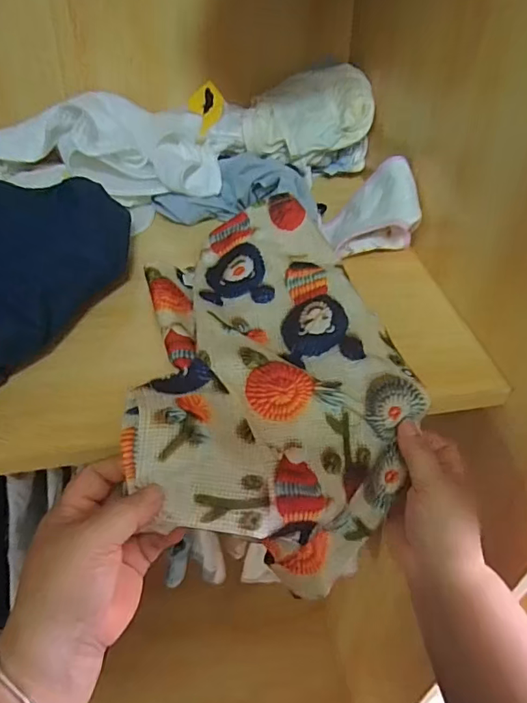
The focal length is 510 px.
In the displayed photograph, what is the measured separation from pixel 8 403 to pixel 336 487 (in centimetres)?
26.7

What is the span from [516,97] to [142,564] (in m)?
0.42

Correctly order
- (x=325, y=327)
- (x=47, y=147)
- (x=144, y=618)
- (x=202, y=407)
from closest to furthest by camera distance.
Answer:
(x=202, y=407) < (x=325, y=327) < (x=47, y=147) < (x=144, y=618)

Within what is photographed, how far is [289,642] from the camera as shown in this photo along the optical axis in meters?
1.25

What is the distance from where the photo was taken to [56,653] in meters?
0.28

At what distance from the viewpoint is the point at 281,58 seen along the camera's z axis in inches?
27.23

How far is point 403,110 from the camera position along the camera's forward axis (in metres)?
0.56

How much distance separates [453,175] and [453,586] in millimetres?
347

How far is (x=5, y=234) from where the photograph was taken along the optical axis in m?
0.49

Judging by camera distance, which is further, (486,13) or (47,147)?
(47,147)

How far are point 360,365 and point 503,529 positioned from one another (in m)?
0.19

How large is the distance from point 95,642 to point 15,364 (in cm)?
22.0

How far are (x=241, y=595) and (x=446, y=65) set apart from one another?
47.16 inches

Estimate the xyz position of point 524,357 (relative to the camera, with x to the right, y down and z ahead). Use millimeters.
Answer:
(201, 4, 395)

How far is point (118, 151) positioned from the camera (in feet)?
1.95

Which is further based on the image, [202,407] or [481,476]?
[481,476]

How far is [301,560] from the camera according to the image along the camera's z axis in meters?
0.39

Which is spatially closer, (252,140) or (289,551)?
(289,551)

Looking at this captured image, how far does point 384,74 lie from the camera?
0.60m

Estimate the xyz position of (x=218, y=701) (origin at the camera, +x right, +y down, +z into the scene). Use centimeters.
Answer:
(-10.5, 82.6, 120.9)

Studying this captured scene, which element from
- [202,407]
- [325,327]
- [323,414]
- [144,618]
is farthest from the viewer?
[144,618]

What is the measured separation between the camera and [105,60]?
0.66 metres

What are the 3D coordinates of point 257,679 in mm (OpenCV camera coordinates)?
(-13, 791, 1233)
